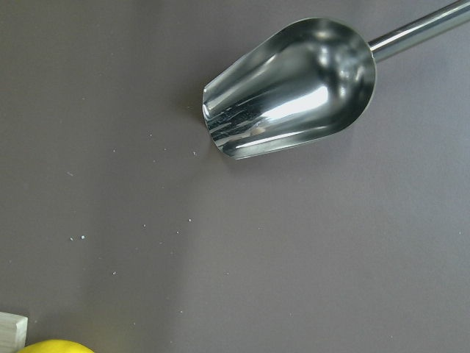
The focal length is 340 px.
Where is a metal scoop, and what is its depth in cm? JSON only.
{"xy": [291, 88], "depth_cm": 28.8}
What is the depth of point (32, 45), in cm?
31.9
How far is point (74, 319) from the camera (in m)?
0.324
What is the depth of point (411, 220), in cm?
31.8
